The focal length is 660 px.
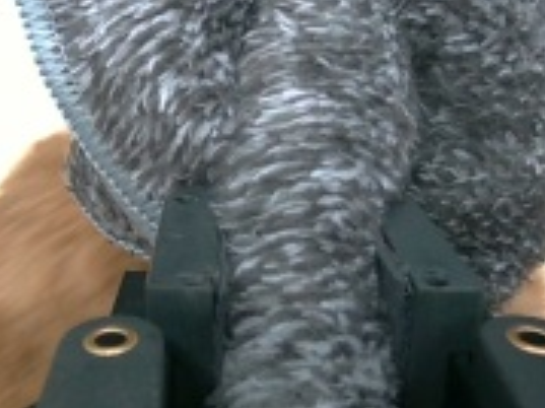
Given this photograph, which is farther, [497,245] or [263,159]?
[497,245]

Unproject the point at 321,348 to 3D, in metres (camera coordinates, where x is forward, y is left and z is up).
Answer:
(0.078, -0.006, -0.017)

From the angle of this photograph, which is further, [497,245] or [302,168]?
[497,245]

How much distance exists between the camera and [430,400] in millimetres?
82

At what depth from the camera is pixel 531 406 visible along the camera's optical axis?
0.06 metres

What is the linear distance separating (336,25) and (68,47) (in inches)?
1.61

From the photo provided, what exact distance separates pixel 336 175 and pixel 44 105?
303 mm

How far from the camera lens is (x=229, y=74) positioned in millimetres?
98

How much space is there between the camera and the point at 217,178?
95 millimetres

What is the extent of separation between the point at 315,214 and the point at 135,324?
0.091 ft

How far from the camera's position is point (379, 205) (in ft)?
0.31

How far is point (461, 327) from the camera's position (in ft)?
0.26

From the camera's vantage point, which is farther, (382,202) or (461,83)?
(461,83)

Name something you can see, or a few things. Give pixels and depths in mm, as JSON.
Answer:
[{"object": "grey cloth", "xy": [315, 284], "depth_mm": 83}]

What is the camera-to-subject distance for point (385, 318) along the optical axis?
0.08 metres

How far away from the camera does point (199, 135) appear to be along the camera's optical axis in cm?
9.6

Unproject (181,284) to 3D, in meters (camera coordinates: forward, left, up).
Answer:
(0.076, 0.011, -0.009)
